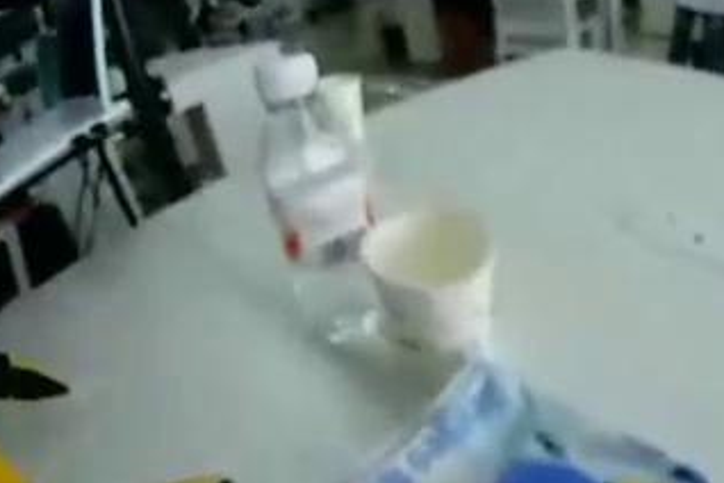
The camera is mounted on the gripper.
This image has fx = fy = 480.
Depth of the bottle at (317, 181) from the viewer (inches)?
9.5
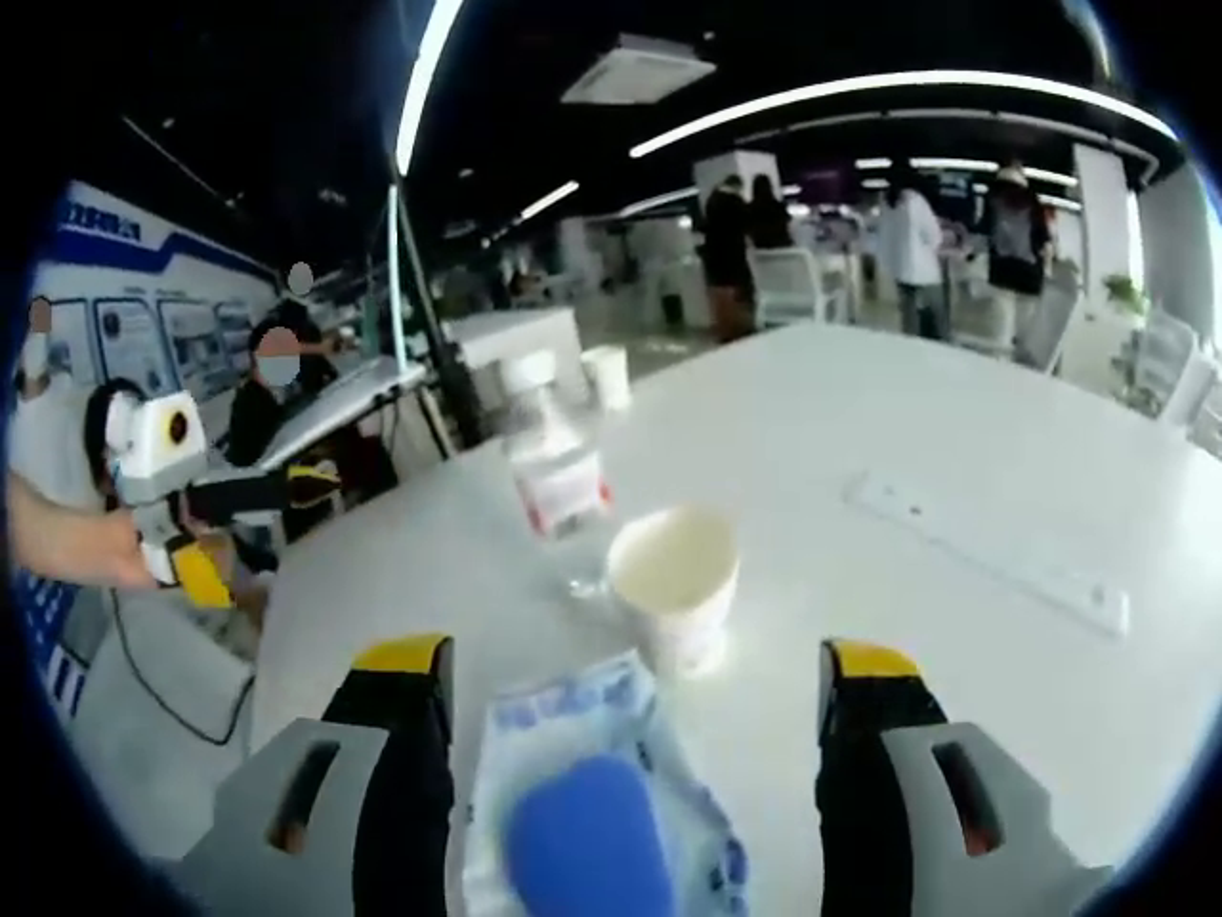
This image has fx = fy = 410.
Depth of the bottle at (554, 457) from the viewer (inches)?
8.9
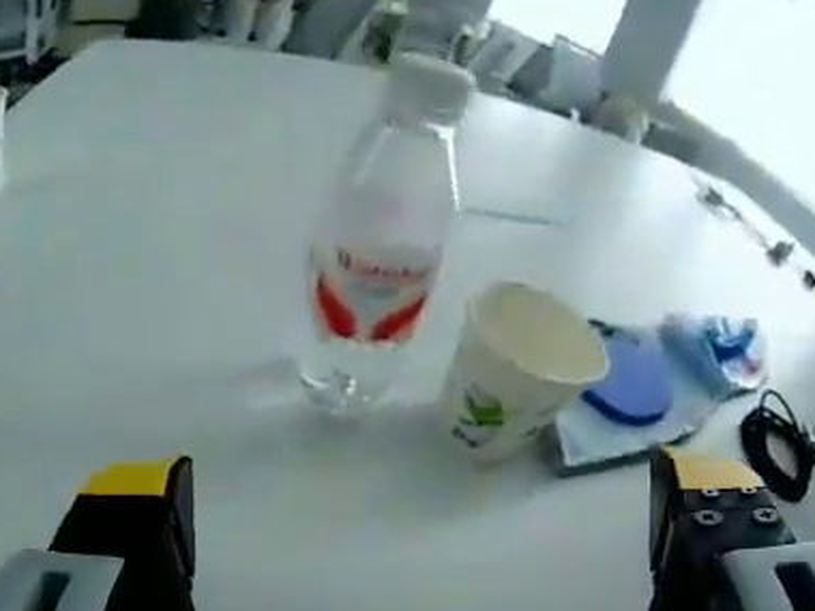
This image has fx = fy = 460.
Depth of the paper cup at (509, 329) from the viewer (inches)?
9.2
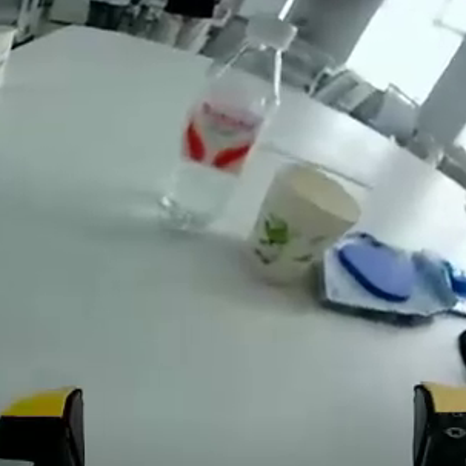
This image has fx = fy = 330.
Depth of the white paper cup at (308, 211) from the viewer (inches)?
8.4
